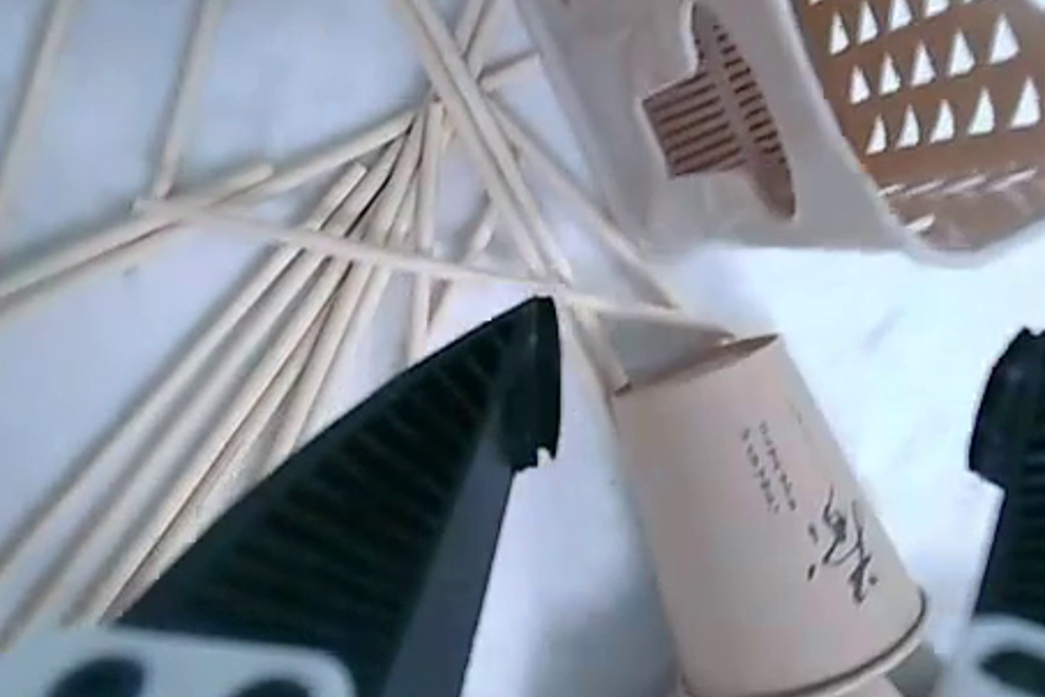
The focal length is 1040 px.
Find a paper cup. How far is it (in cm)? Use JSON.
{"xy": [794, 603], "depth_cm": 25.5}
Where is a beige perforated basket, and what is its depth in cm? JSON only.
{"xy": [840, 3], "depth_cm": 28.6}
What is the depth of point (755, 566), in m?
0.254
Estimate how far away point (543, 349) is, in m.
0.128
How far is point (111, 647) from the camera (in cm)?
7.5
